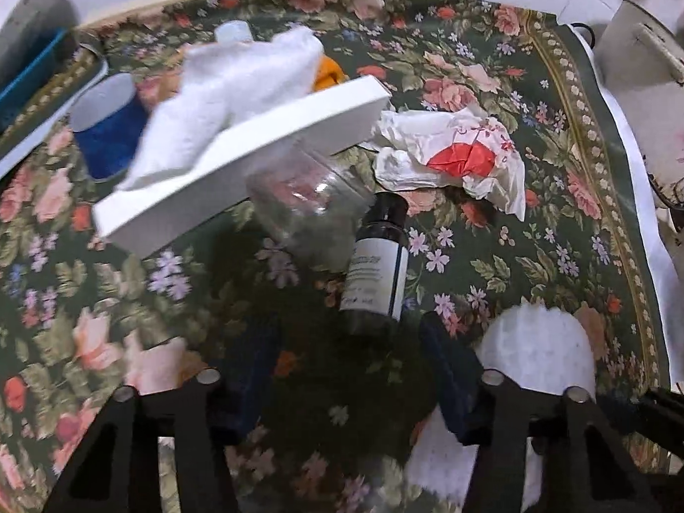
Q1. how wide is the label located at (x=377, y=268), more than 6 centimeters?
A. Yes
B. No
A1. B. No

